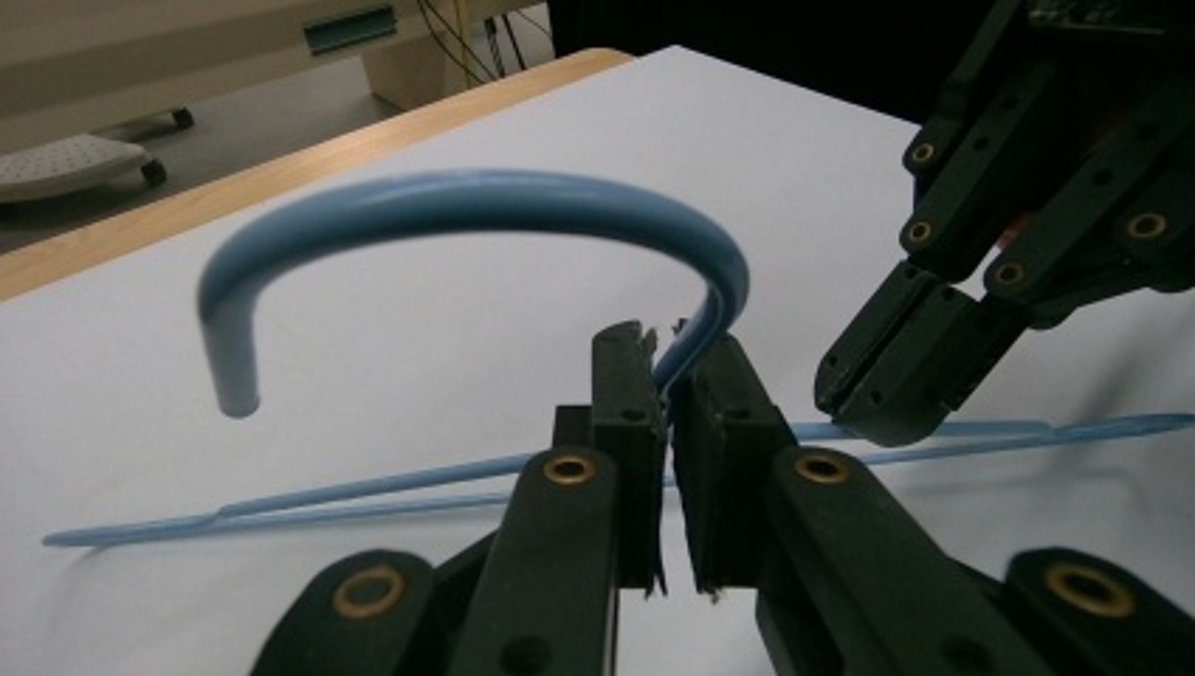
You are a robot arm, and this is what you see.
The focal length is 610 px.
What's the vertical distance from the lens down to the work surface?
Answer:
about 20.6 cm
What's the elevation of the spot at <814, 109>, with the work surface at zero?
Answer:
about 0.0 cm
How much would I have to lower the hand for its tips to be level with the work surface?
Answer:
about 12.1 cm
